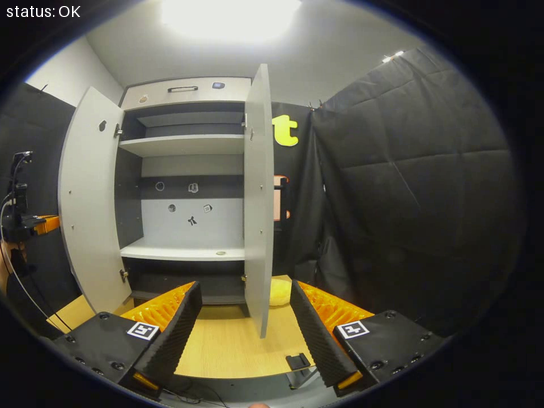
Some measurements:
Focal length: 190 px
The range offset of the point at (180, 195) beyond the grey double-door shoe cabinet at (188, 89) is 29.0 centimetres.
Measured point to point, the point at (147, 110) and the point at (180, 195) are 46.2 centimetres apart.
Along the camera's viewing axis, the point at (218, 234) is 82.0 centimetres out.
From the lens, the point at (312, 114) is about 116.9 centimetres away.
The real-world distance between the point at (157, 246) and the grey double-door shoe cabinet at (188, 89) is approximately 66.9 centimetres.
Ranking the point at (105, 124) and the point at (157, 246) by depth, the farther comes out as the point at (157, 246).
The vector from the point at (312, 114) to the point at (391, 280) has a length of 125.7 centimetres.
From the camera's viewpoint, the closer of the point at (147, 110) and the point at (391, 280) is the point at (147, 110).
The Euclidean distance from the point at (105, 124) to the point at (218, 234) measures 71.7 centimetres.
